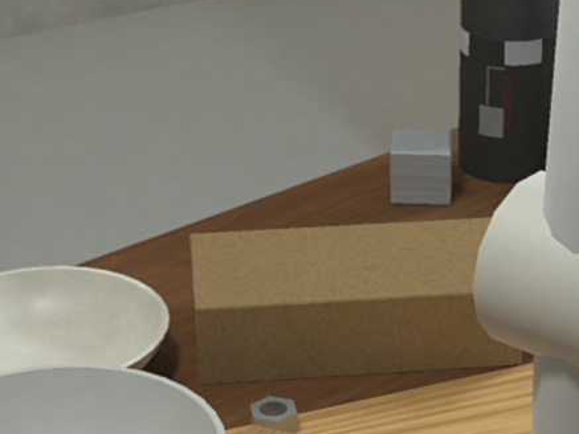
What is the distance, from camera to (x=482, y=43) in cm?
108.9

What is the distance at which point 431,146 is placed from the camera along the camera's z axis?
1088mm

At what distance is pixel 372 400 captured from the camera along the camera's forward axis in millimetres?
911

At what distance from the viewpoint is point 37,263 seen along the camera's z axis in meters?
2.806

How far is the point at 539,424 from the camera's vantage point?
70.7cm

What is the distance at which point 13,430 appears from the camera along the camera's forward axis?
0.858 meters

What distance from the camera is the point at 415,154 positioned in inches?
42.59

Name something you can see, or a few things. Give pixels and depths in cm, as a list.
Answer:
- block (421, 167): 108.5 cm
- nut (274, 414): 89.6 cm
- box (339, 302): 91.4 cm
- bottle (508, 56): 108.5 cm

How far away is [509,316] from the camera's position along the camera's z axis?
2.254ft
